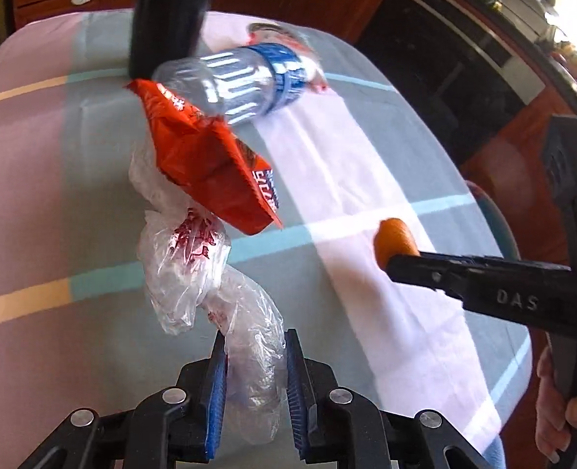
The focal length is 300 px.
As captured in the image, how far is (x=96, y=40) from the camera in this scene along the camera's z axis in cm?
23.7

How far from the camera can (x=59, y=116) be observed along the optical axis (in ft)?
0.58

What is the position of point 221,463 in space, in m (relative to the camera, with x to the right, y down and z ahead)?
(-0.031, 0.116, 0.117)

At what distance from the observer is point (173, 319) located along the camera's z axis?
0.10m

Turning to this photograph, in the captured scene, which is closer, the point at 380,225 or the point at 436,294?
the point at 380,225

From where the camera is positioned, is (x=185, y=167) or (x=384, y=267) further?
(x=384, y=267)

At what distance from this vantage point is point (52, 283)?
0.13 m

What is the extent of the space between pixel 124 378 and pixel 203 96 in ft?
0.55

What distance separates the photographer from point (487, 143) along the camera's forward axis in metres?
0.66

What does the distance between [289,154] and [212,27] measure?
0.789 ft

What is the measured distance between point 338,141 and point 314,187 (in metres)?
0.08

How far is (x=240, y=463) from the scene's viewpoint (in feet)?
0.40

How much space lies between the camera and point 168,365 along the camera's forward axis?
0.13m

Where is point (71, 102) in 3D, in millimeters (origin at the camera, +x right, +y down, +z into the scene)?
(-176, -118, 186)

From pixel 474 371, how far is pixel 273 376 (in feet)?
0.76

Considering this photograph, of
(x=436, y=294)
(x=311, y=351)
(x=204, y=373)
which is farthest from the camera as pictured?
(x=436, y=294)

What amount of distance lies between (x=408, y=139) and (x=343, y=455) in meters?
0.37

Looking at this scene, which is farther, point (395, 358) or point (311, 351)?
point (395, 358)

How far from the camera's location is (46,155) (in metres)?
0.16

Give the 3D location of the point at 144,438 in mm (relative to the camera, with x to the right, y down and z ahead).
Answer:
(-31, 45, 49)

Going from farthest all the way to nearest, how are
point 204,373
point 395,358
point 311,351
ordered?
point 395,358
point 311,351
point 204,373

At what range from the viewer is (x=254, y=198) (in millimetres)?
92

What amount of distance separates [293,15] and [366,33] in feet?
1.61
